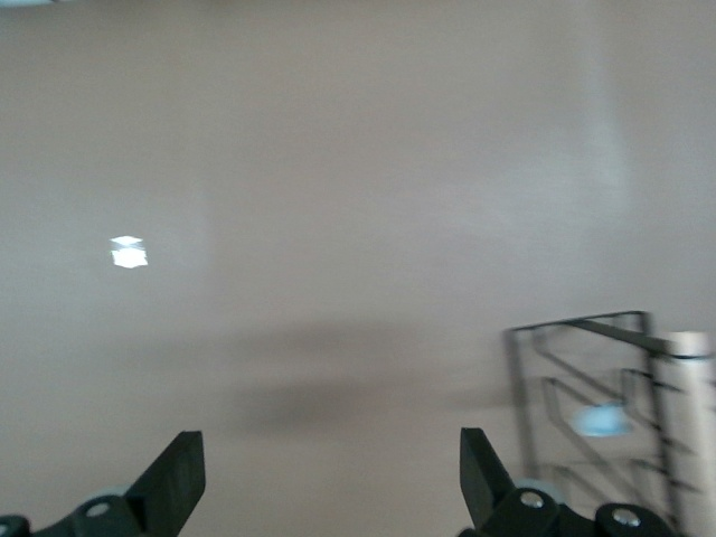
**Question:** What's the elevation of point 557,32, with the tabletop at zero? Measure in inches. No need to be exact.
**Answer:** 0 inches

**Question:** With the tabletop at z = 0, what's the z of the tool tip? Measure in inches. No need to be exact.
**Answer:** 11 inches

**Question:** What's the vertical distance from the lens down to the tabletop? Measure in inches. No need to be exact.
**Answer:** 17 inches

